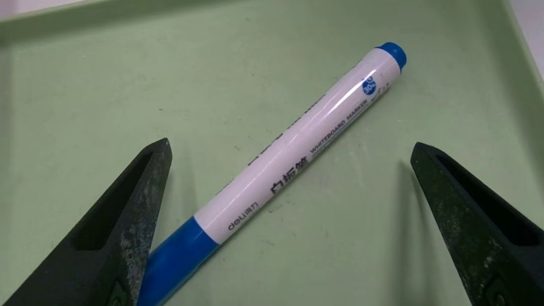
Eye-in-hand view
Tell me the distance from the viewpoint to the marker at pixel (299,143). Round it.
0.12 meters
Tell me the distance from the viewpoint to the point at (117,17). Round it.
0.16 meters
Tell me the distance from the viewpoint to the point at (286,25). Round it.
0.15 meters
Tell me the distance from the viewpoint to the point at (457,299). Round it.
0.12 meters
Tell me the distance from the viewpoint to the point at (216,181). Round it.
0.14 meters
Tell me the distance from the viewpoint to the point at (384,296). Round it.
0.12 meters
